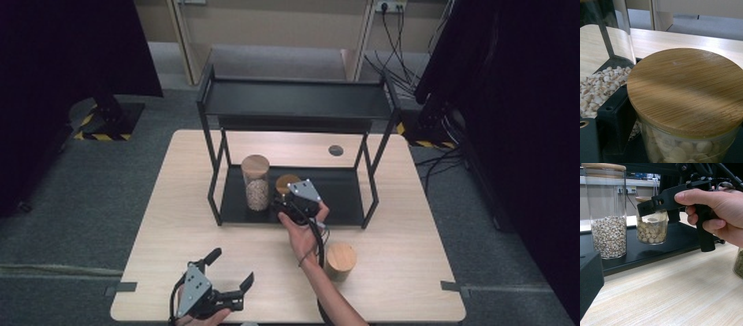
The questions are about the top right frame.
the lid near 689,91 range from camera:
77 millimetres
point 734,104 range from camera:
69 millimetres
point 735,23 range from camera:
2207 millimetres
point 659,134 range from camera:
69 millimetres
